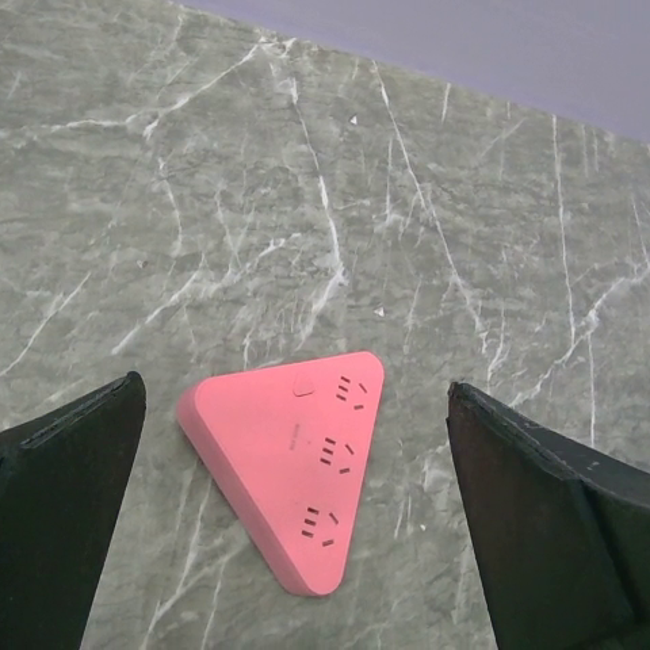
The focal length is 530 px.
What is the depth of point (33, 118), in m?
0.370
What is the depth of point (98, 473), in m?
0.121
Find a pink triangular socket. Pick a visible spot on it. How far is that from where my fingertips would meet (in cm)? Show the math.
Where the fingertips would meet: at (293, 391), depth ~ 14.9 cm
Pink triangular socket: at (294, 482), depth ~ 29.4 cm
Ahead = object depth - fingertip depth = 29.4 - 14.9 = 14.5 cm
Right of the fingertips ~ -0.5 cm
Down from the fingertips ~ 6.8 cm
Total distance = sqrt(ahead**2 + right**2 + down**2) = sqrt(14.5**2 + (-0.5)**2 + 6.8**2) = 16.0 cm
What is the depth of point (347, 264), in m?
0.419
